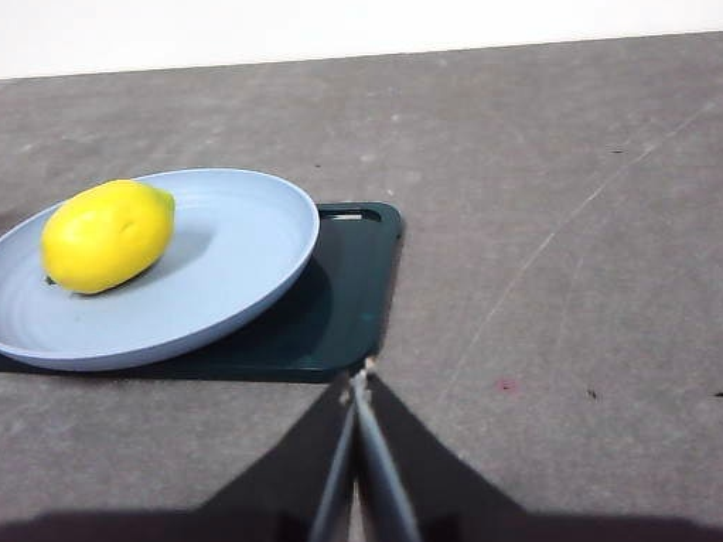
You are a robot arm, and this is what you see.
Query: How far should the jaws open to grab the lemon at (111, 231)? (Unit: cm)
Result: 5.5 centimeters
Query: Whats the length of the lemon at (111, 231)
(Unit: cm)
Result: 7.7 centimeters
Query: Quick check: how far is the lemon at (111, 231) from the plate at (239, 246)? (Unit: cm)
Result: 8.0 centimeters
